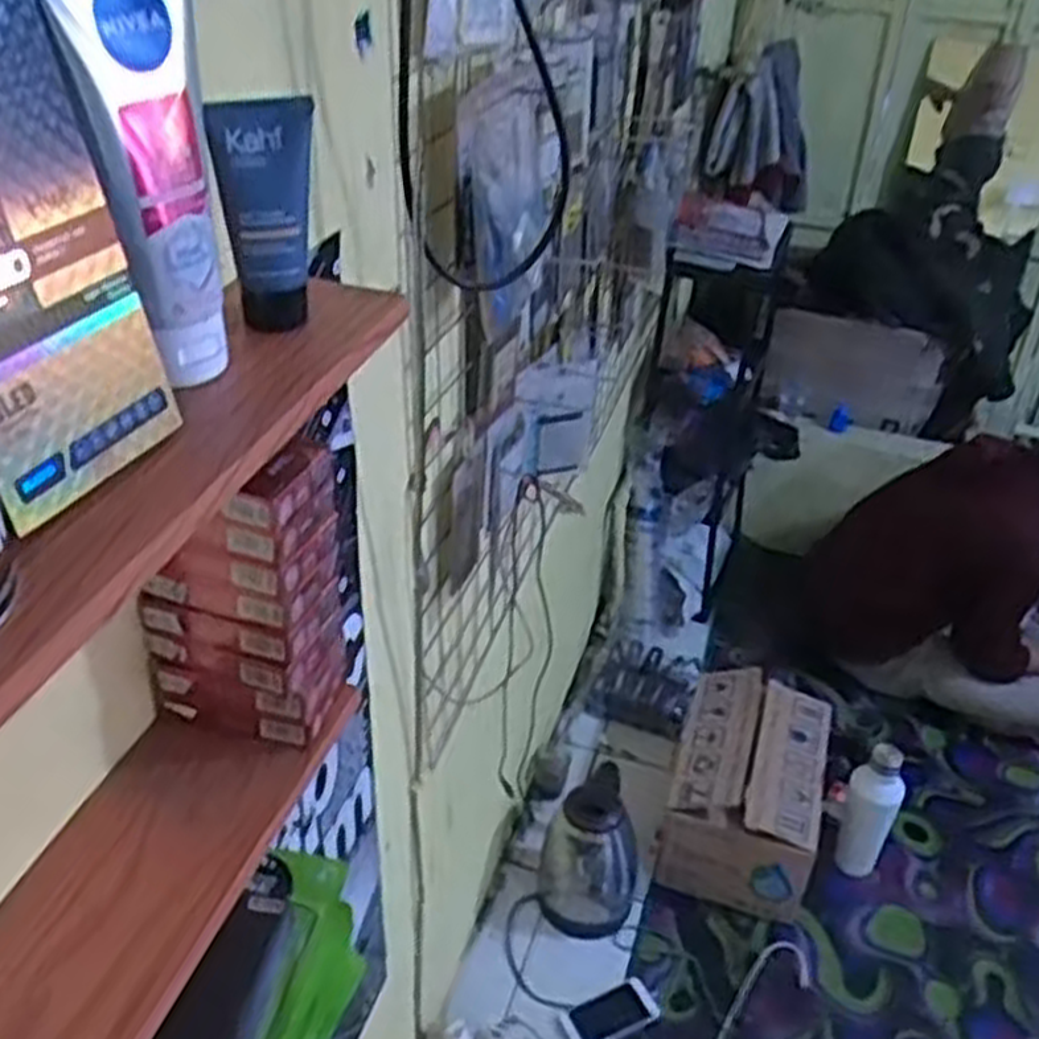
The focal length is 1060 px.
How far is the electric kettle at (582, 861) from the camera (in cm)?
166.7
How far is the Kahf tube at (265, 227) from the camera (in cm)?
52.6
